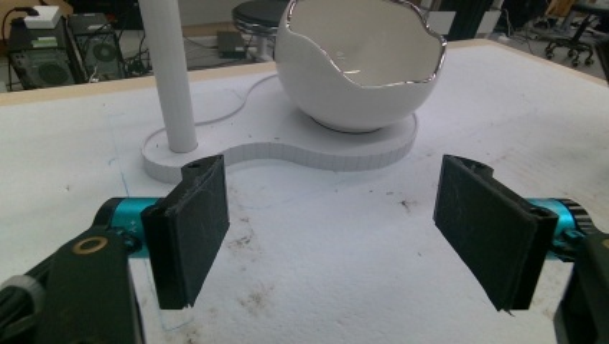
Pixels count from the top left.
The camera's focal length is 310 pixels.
> Estimate depth: pixel <335, 37>. Tell me briefly.
The camera is 29.4 centimeters from pixel <335, 37>.
> How far does the camera sit from pixel <346, 73>? Tell me briefly.
The camera is 31.1 centimeters from pixel <346, 73>.
> camera to pixel <168, 273> distance pls
Tell me briefly.
Pixel <168, 273> sits about 7.1 centimeters away.
> How far is pixel <114, 46> to pixel <295, 261>? Tell me briefly.
About 156.9 centimeters.
> hey which is further back, pixel <295, 261> or pixel <62, 49>
Tell me briefly.
Pixel <62, 49> is the more distant one.
> Is pixel <114, 46> nearer the camera than pixel <542, 323>, or is it the reverse? Tell me briefly.
It looks like pixel <542, 323> is nearer.
